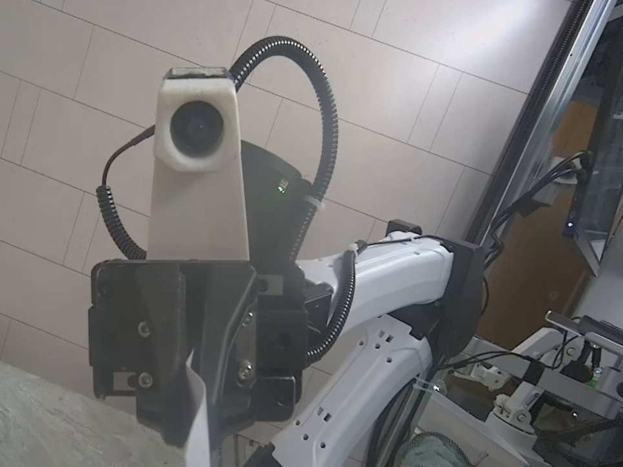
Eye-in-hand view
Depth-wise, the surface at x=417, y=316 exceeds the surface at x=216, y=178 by 29.5 centimetres.
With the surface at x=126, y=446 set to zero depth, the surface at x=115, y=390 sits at -39.3 centimetres.
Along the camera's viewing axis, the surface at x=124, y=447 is 55.9 centimetres out.
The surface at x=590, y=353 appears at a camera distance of 72.8 centimetres.
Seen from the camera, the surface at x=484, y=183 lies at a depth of 77.2 centimetres.
